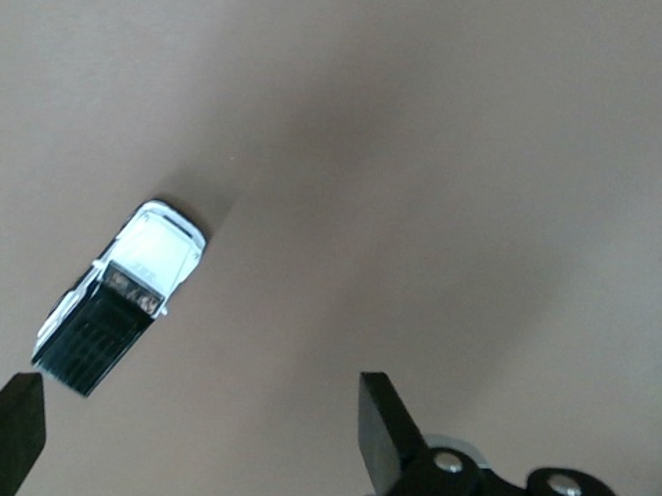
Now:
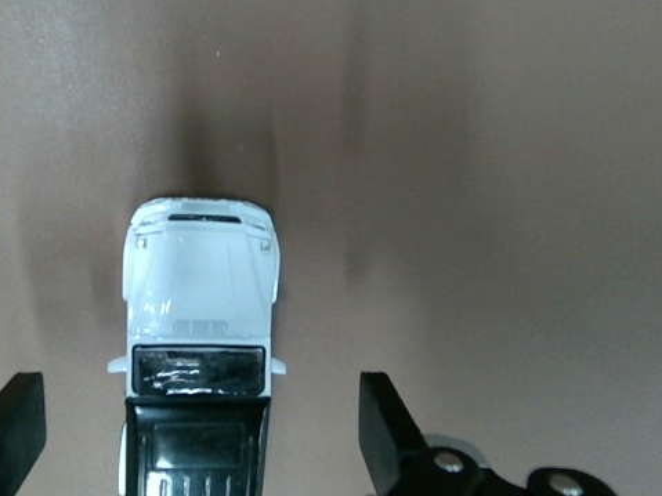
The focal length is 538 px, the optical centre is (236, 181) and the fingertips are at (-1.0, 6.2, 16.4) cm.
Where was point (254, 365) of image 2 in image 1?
[155, 302]
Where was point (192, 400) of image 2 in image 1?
[121, 299]
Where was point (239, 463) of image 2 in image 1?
[122, 338]
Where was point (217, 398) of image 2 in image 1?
[132, 304]
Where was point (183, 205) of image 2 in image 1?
[172, 214]
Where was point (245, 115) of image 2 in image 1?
[226, 191]
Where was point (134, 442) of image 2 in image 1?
[85, 301]
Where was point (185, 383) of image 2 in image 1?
[123, 290]
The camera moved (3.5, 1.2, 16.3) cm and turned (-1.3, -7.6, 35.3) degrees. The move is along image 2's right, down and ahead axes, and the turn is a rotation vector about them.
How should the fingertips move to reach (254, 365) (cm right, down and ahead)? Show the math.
Same point in image 1: (155, 302)
Lens distortion: small
With the camera's turn undone = (155, 302) rotated by (1.3, 7.6, -35.3) degrees = (303, 293)
Shift in y = 293 - 365 = -72 px
Pixels from centre = 293 - 181 = 112 px
Depth = (focal length · move down - pixels from centre · move ahead) / shift = (538 · 1.2 - 112 · 16.3) / (-72) = (645.6 - 1825.6) / (-72) = -1180 / (-72) = 16.4 cm
Right of the camera = (x - centre x) · depth / focal length = (254 - 236) · 16.4 / 538 = 0.5 cm
Down from the camera = (y - centre y) · depth / focal length = (365 - 181) · 16.4 / 538 = 5.6 cm
Offset = (right, down, depth) - fingertips = (0.5, 5.6, 16.4) - (-1.0, 6.2, 16.4) = (1.5, -0.6, 0.0) cm
Would the fingertips close on that exact spot? yes
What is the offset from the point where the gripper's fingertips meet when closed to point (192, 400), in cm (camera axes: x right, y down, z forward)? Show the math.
Same point in image 1: (121, 299)
Lens distortion: small
With the camera's turn undone = (121, 299) rotated by (1.3, 7.6, -35.3) degrees = (274, 309)
Shift in y = 309 - 400 = -91 px
Pixels from centre = 309 - 181 = 128 px
Depth = (focal length · move down - pixels from centre · move ahead) / shift = (538 · 1.2 - 128 · 16.3) / (-91) = (645.6 - 2086.4) / (-91) = -1440.8 / (-91) = 15.8 cm
Right of the camera = (x - centre x) · depth / focal length = (192 - 236) · 15.8 / 538 = -1.3 cm
Down from the camera = (y - centre y) · depth / focal length = (400 - 181) · 15.8 / 538 = 6.4 cm
Offset = (right, down, depth) - fingertips = (-1.3, 6.4, 15.8) - (-1.0, 6.2, 16.4) = (-0.3, 0.2, -0.6) cm
Would the fingertips close on that exact spot? yes
